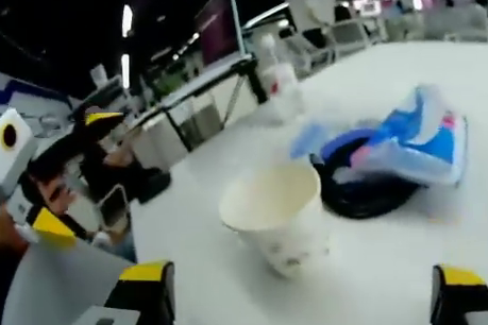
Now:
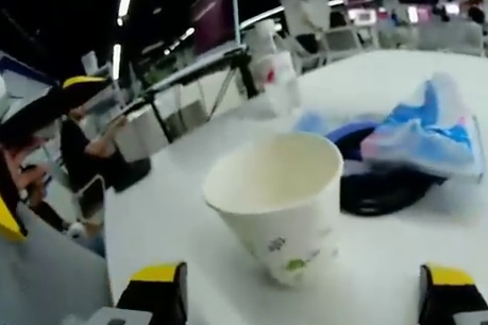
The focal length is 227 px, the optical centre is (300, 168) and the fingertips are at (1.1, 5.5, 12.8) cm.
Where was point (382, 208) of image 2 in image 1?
[371, 212]
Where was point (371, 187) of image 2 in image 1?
[362, 194]
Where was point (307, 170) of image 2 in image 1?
[294, 191]
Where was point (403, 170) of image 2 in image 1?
[390, 178]
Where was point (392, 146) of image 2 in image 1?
[378, 159]
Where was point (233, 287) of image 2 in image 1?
[247, 279]
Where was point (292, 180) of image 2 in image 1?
[283, 200]
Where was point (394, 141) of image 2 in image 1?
[380, 155]
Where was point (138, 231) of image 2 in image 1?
[165, 238]
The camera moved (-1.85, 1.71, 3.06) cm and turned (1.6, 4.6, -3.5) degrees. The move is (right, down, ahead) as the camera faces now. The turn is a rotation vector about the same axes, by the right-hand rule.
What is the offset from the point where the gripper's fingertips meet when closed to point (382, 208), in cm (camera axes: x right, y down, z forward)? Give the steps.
Match in image 1: (371, 212)
Lens distortion: small
Corrected for the turn = (371, 212) rotated by (-1.6, -4.6, 3.5) degrees = (349, 221)
Disparity in x = 349 - 382 = -33 px
Pixels from centre = 349 - 300 = 49 px
Depth = (focal length * move right - pixels from centre * move ahead) / disparity = (227 * (-1.85) - 49 * 3.06) / (-33) = (-419.95 - 149.94) / (-33) = -569.89 / (-33) = 17.3 cm
Right of the camera ~ 6.6 cm
Down from the camera ~ 3.3 cm
From the fingertips = (right, down, depth) - fingertips = (6.6, 3.3, 17.3) - (1.1, 5.5, 12.8) = (5.5, -2.2, 4.5) cm
Between the fingers? no
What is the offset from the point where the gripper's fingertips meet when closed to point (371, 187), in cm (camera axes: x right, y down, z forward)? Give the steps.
Match in image 1: (362, 194)
Lens distortion: small
Corrected for the turn = (362, 194) rotated by (-1.6, -4.6, 3.5) degrees = (341, 203)
Disparity in x = 341 - 371 = -30 px
Pixels from centre = 341 - 300 = 41 px
Depth = (focal length * move right - pixels from centre * move ahead) / disparity = (227 * (-1.85) - 41 * 3.06) / (-30) = (-419.95 - 125.46) / (-30) = -545.41 / (-30) = 18.2 cm
Right of the camera ~ 5.9 cm
Down from the camera ~ 1.6 cm
From the fingertips = (right, down, depth) - fingertips = (5.9, 1.6, 18.2) - (1.1, 5.5, 12.8) = (4.8, -3.9, 5.4) cm
Between the fingers? no
